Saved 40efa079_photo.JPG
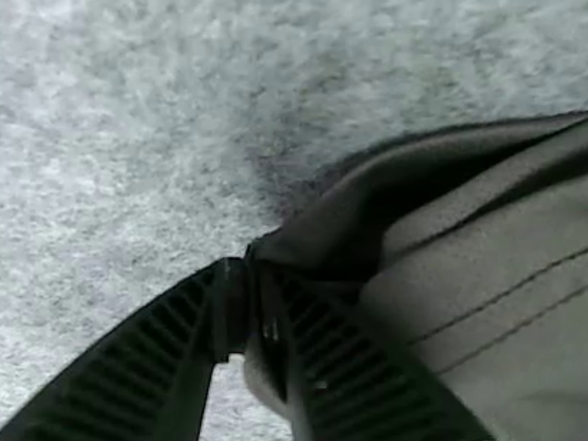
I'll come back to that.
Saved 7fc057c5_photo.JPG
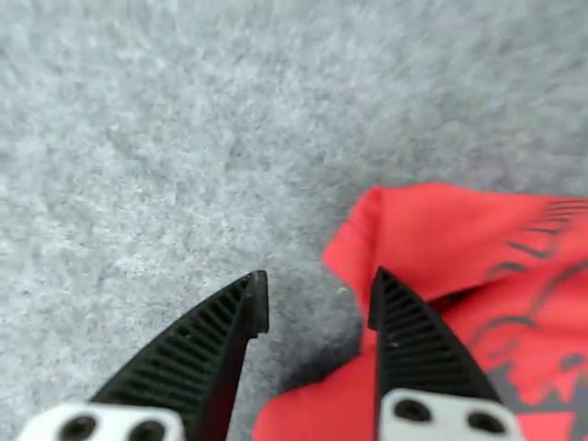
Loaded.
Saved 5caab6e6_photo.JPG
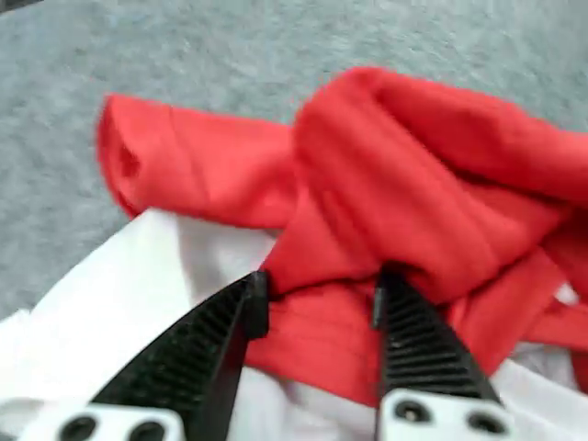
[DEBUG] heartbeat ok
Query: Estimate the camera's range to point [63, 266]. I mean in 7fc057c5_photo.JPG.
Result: Somewhere near 5.9 in.
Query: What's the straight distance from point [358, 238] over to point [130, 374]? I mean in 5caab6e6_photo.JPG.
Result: Roughly 2.9 in.
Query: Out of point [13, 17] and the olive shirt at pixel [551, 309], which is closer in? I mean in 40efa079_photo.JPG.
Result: It's point [13, 17].
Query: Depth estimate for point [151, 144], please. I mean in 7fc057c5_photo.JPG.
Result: About 5.4 in from the camera.
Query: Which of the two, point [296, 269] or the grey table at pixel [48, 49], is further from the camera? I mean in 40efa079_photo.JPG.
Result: Point [296, 269] is more distant.
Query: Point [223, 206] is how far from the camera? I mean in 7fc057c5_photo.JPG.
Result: The camera is 5.8 in from point [223, 206].
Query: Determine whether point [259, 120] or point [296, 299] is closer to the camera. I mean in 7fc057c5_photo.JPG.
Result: point [259, 120]
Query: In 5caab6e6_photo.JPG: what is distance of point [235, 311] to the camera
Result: 4.5 in.
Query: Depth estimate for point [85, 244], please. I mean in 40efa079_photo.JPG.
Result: About 5.5 in.
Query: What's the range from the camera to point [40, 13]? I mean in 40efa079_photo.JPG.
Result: Looks like 3.8 in.
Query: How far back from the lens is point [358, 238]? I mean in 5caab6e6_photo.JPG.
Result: Roughly 5.0 in from the viewpoint.
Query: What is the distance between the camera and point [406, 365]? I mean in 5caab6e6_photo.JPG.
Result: I'd say 3.5 in.
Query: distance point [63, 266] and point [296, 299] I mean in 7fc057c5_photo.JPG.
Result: The distance is about 3.4 in.
